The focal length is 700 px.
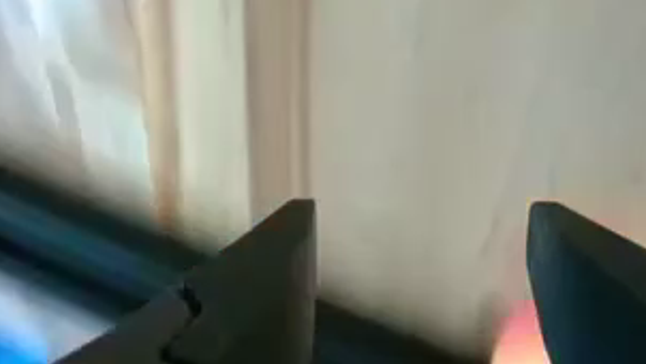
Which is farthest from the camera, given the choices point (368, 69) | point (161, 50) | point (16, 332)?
point (16, 332)

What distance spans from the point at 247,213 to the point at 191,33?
82 mm

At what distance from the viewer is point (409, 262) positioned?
25.6cm

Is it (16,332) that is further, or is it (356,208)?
(16,332)

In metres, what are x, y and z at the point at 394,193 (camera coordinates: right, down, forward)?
(0.024, 0.004, 0.234)

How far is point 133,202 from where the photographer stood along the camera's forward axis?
1.019 feet

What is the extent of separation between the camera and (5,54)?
0.277 m

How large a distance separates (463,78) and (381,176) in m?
0.053

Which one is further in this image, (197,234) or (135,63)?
(197,234)

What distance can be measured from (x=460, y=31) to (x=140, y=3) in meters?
0.108

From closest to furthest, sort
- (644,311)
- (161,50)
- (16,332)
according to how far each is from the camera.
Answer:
(644,311) < (161,50) < (16,332)

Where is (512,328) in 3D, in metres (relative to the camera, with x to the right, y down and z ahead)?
(0.059, 0.045, 0.218)

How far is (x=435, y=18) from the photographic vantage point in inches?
7.13

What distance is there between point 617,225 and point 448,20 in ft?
0.264

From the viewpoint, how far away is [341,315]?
29.5 centimetres

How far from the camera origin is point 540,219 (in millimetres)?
102

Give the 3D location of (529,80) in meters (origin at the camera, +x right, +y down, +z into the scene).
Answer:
(0.055, -0.027, 0.181)

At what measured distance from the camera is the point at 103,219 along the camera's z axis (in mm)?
326

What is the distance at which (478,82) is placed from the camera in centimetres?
18.9

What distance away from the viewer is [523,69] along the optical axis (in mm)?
180

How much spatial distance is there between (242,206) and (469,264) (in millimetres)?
91

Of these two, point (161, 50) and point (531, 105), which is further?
point (161, 50)

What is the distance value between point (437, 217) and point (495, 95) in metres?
0.057
